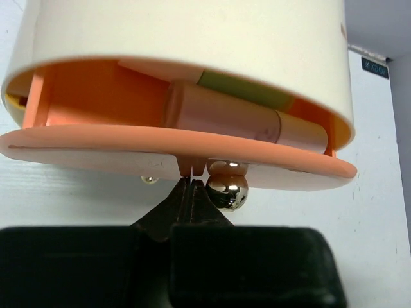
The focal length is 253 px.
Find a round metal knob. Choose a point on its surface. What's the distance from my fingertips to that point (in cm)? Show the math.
Where the fingertips would meet: pixel (191, 184), depth ≈ 14.9 cm
Round metal knob: pixel (226, 190), depth ≈ 12.6 cm
Forward = object depth − fingertip depth = 12.6 − 14.9 = -2.3 cm
Right of the fingertips ≈ 1.8 cm
Down from the fingertips ≈ 0.0 cm
Distance = √(forward² + right² + down²) = √((-2.3)² + 1.8² + 0.0²) = 2.9 cm
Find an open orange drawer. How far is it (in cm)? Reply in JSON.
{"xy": [96, 144], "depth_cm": 9.1}
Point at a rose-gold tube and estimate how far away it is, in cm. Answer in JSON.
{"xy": [237, 118], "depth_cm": 13.4}
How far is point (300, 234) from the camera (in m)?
0.033
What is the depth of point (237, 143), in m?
0.095
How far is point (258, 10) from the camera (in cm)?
10.7
